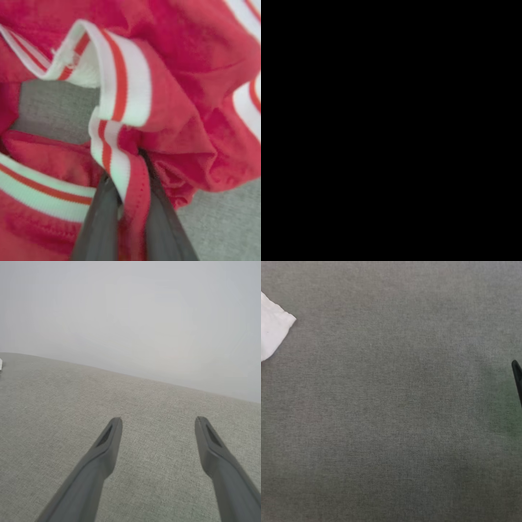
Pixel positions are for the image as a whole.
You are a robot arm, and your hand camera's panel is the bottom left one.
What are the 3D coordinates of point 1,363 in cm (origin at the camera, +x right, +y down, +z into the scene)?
(-28.0, -6.1, 42.8)

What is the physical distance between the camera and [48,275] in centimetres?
51.5

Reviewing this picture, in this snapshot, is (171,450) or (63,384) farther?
(63,384)

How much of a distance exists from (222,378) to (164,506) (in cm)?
38.7

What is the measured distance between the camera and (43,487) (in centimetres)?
18.7

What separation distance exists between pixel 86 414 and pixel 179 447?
141mm

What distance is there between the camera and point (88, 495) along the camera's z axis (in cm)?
6.9

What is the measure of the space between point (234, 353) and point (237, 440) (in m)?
0.272

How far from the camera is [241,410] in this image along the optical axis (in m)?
0.281

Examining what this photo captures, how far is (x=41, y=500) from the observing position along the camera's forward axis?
0.581ft

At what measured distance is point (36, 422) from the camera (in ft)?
0.866

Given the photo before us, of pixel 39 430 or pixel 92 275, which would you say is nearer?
pixel 39 430

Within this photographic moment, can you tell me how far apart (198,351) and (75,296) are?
0.367 meters

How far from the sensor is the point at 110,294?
46.7 cm

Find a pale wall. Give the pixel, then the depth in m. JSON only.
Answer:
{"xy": [155, 315], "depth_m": 0.447}

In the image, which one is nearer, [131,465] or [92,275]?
[131,465]

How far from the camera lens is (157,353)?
0.497 meters

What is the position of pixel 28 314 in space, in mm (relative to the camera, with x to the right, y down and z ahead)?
(-331, -249, 625)
